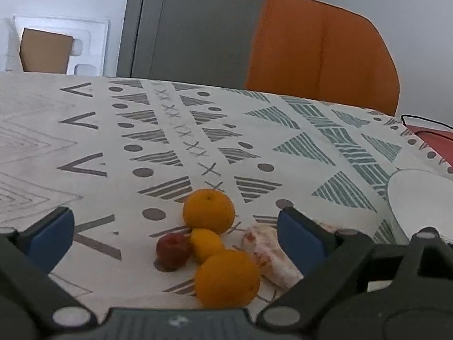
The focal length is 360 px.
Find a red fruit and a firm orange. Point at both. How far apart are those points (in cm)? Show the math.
Red fruit: pixel (174, 247), depth ≈ 23.3 cm
Firm orange: pixel (209, 208), depth ≈ 25.5 cm
Difference across the image ≈ 3.3 cm
Depth difference = 25.5 - 23.3 = 2.2 cm
Straight-line distance = √(difference across the image² + depth difference²) = √(3.3² + 2.2²) = 4.0 cm
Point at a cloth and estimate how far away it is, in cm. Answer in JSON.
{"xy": [118, 151], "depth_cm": 34.3}
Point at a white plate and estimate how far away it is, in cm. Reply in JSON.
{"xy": [422, 197], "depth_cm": 33.5}
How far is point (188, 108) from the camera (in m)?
0.466
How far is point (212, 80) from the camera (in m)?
1.870
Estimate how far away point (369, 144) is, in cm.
47.7
